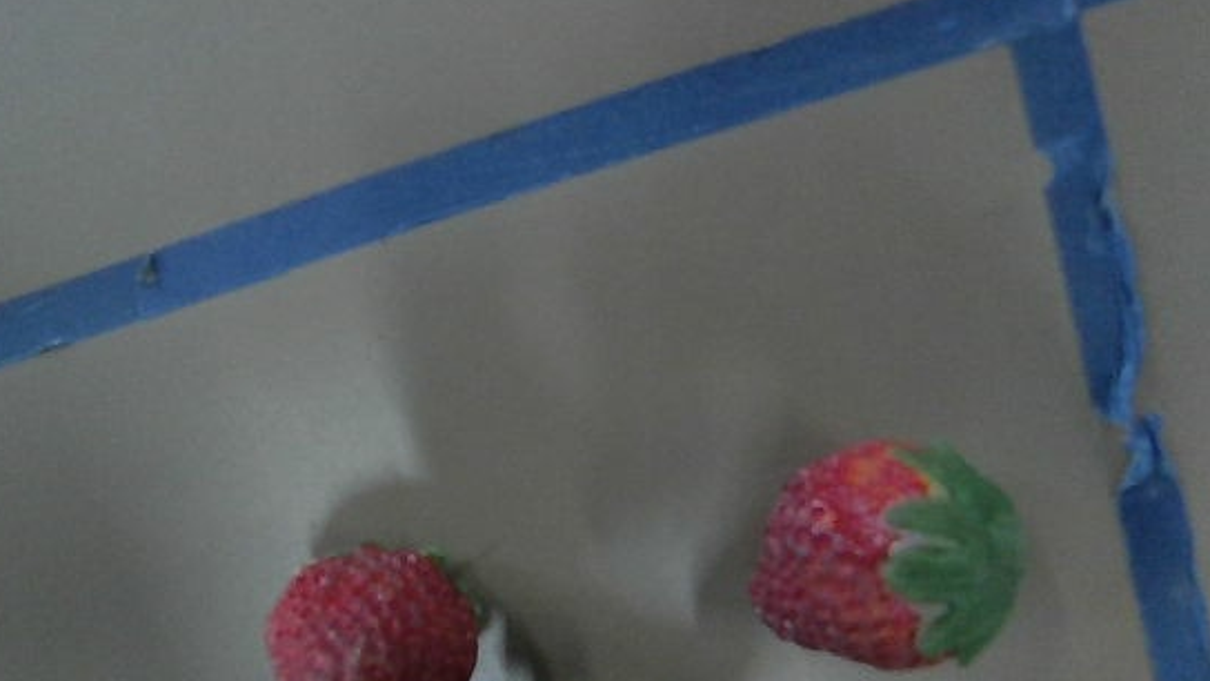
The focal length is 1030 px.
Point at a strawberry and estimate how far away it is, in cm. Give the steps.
Location: (890, 561)
Opposite edges: (770, 517), (1017, 585)
Size in the image = √((1017 − 770)² + (585 − 517)²) = 256 px
Real size ≈ 3.3 cm
Distance = focal length × real size / size in the image = 1030 × 3.3 / 256 = 13.3 cm
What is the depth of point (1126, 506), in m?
0.156
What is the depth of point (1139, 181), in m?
0.147
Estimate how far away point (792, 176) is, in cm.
15.2
